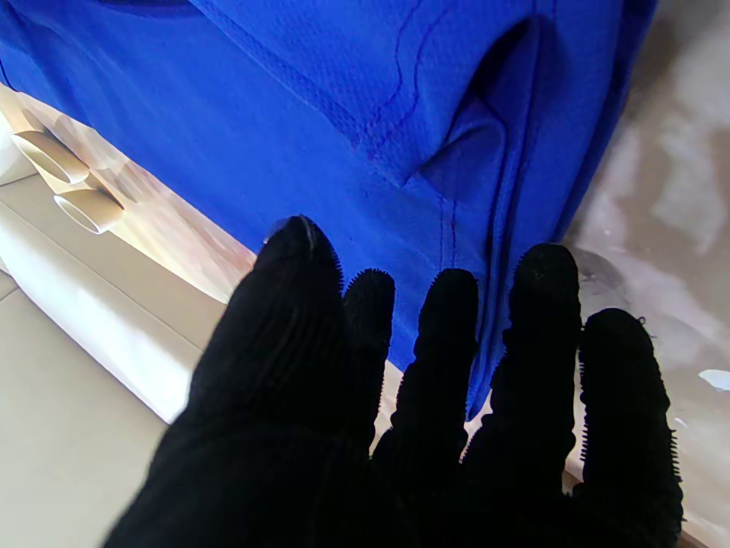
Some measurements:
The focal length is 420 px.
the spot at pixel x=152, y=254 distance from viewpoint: 0.602 m.
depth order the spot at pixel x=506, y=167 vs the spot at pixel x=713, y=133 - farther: The spot at pixel x=506, y=167.
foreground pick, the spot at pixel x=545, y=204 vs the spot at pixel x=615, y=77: The spot at pixel x=615, y=77.
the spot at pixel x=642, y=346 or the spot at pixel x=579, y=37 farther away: The spot at pixel x=642, y=346.
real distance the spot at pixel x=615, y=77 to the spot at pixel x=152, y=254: 0.628 m.
